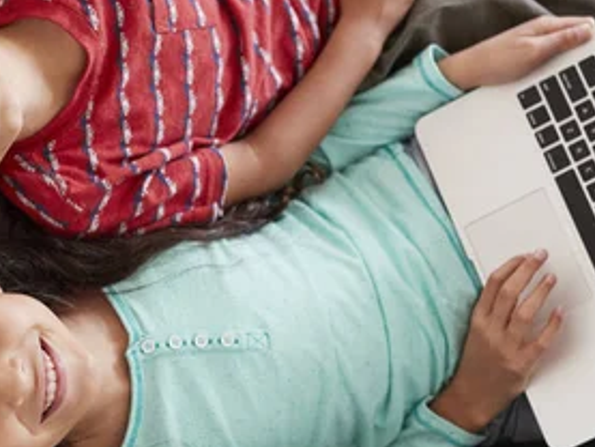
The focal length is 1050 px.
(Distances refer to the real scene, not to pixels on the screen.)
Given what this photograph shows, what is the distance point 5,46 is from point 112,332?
32 cm

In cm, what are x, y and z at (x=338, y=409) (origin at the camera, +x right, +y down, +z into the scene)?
(4, 20, 112)

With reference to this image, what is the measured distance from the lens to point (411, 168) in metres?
1.22

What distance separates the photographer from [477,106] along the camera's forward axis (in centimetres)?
119

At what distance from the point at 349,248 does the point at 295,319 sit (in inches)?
4.4

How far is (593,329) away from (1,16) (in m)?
0.70

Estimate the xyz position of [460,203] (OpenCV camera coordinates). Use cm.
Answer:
(18, -2, 118)

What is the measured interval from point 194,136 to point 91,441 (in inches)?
13.7

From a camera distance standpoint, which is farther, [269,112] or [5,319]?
[269,112]

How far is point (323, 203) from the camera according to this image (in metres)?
1.21

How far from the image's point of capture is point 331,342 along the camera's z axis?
111cm

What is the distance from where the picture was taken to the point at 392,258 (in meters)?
1.17

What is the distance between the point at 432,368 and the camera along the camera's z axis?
3.82 feet

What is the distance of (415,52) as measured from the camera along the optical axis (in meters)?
1.26

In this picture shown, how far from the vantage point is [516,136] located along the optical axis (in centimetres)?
117

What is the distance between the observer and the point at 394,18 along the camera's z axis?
4.02 ft

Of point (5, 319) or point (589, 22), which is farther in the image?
point (589, 22)

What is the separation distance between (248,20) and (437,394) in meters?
0.47

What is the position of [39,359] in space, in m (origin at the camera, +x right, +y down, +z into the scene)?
(-0.24, 0.13, 0.96)

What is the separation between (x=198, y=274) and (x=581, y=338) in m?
0.40
